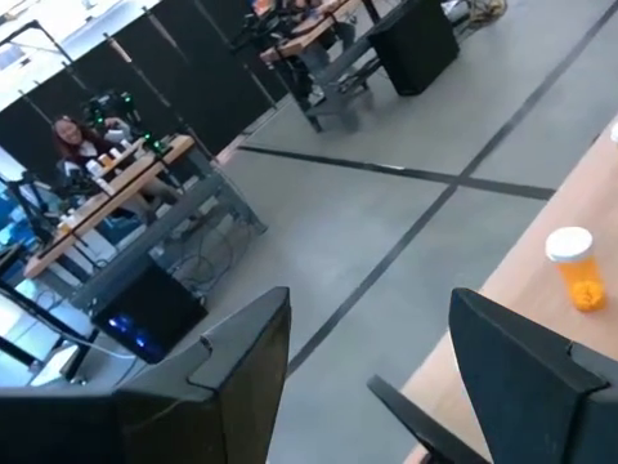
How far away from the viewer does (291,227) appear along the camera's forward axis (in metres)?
2.819

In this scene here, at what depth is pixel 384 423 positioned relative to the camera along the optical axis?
140.4cm

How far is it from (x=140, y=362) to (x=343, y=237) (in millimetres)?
1513

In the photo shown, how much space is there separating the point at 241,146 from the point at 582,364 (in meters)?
4.929

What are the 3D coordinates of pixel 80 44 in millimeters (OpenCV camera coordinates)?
(-2088, -1720, 3970)

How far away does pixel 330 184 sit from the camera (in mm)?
2936

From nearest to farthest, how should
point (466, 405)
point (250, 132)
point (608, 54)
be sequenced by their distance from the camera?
point (466, 405) < point (608, 54) < point (250, 132)

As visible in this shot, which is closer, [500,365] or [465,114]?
[500,365]

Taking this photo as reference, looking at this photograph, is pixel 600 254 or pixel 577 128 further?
pixel 577 128

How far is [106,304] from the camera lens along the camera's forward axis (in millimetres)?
2450

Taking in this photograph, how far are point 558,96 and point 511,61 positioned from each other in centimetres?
70.6

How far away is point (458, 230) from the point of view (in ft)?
6.074

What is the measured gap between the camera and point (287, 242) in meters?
2.682

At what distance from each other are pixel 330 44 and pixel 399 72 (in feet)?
2.222

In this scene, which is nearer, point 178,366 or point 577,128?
point 178,366

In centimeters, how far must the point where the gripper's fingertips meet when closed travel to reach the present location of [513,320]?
3.5

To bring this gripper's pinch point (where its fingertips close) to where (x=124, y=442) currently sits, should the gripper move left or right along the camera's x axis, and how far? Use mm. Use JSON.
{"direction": "left", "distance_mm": 34}

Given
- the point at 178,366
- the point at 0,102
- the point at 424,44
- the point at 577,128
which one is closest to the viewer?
the point at 178,366

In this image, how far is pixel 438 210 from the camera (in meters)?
2.038

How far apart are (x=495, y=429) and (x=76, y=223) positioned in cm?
285.6

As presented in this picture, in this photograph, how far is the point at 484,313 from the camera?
86 mm

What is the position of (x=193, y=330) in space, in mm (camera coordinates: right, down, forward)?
(-700, 604, 2605)

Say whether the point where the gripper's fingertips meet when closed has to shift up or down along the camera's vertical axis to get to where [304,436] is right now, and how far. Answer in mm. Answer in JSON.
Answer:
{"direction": "down", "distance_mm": 752}

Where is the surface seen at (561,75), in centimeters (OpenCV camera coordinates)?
(142.5, -88.2, 223.5)

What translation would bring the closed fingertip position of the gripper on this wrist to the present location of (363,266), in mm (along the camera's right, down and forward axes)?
(259, 151, 1968)

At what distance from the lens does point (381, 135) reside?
9.953 ft

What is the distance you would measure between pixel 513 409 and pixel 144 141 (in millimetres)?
3134
